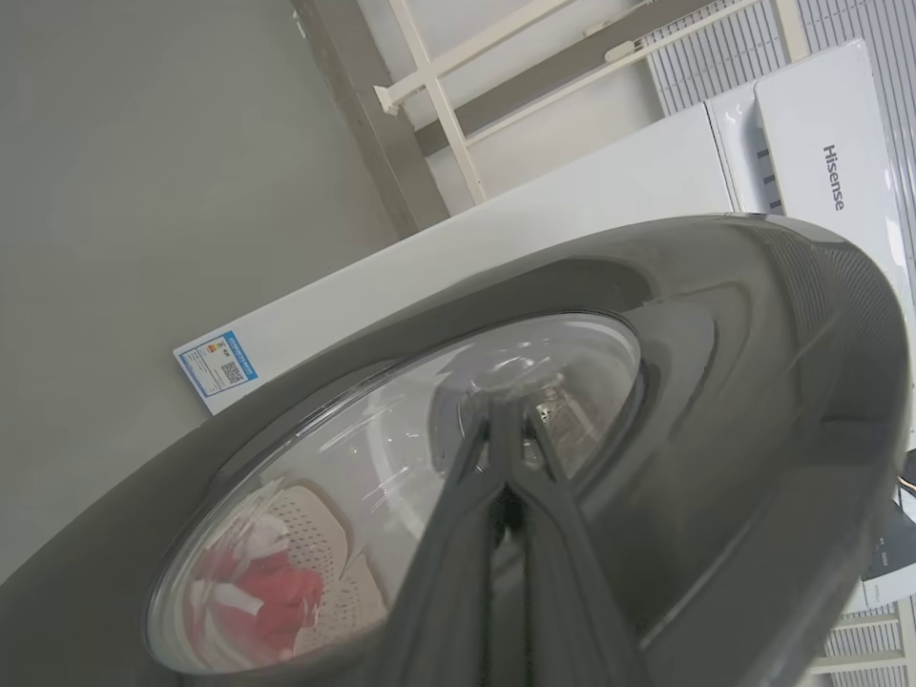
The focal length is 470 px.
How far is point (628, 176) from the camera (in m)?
0.43
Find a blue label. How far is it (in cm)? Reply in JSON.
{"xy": [219, 363], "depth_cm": 59.3}
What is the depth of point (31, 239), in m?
0.47
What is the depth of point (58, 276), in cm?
49.3
